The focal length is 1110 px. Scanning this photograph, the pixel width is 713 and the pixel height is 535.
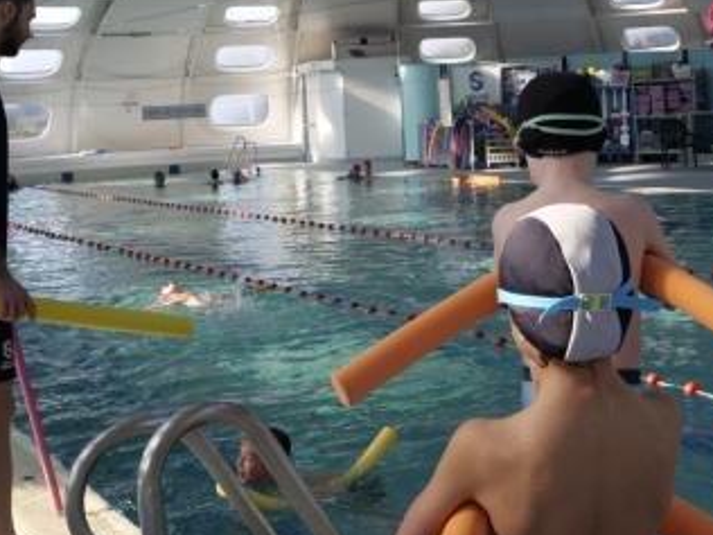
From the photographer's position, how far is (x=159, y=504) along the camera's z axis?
2.54m

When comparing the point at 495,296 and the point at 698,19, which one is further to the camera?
the point at 698,19

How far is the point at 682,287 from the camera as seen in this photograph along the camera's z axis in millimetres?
1688

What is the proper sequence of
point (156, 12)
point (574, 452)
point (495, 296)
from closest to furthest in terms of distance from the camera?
point (574, 452), point (495, 296), point (156, 12)

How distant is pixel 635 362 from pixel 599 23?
3823 cm

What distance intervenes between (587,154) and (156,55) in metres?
39.2

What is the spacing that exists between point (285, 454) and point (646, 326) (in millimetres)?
5929

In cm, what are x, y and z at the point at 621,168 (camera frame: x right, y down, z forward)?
(602, -225, 2461)

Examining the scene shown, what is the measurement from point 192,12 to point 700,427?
1347 inches

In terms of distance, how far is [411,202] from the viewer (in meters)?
19.3

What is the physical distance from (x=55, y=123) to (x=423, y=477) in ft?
120

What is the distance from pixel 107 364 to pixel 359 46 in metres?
32.6

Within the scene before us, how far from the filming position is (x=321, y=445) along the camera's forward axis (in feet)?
19.0

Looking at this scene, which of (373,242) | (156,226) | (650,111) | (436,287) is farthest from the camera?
(650,111)

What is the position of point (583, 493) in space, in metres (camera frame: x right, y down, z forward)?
(0.32, 0.32, 1.55)

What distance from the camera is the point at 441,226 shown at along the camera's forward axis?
1521 centimetres

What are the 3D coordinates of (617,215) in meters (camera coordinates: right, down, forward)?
(0.48, -0.10, 2.00)

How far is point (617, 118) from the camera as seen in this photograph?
25.0 metres

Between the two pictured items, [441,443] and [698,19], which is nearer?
[441,443]

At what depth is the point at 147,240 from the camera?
1570 centimetres

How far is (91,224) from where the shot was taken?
1841 centimetres

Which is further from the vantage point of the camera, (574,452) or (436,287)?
(436,287)

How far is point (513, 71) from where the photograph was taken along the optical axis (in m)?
26.5
